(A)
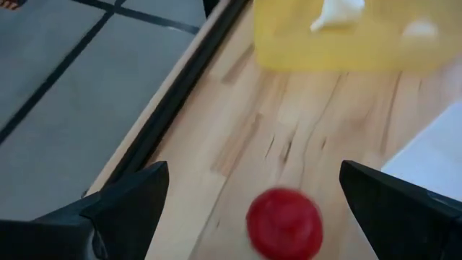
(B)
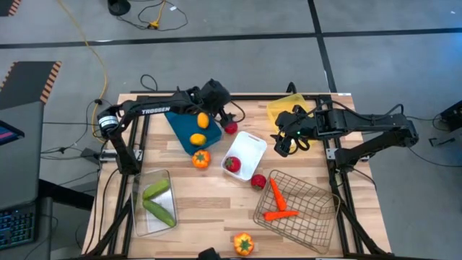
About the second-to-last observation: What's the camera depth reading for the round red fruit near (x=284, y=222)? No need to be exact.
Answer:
19 centimeters
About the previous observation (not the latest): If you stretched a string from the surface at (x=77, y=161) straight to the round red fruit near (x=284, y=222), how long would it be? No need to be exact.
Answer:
136 centimeters
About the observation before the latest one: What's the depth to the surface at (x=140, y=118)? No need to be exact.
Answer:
30 centimeters
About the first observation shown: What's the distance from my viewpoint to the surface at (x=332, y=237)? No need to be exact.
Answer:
23 centimeters
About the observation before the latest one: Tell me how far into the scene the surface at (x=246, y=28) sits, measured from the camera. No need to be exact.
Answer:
36 centimeters
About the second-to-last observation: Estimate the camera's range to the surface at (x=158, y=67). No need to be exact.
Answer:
147 centimeters
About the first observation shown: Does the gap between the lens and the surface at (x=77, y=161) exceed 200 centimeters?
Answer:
nope
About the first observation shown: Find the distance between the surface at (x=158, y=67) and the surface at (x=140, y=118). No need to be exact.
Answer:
128 centimeters
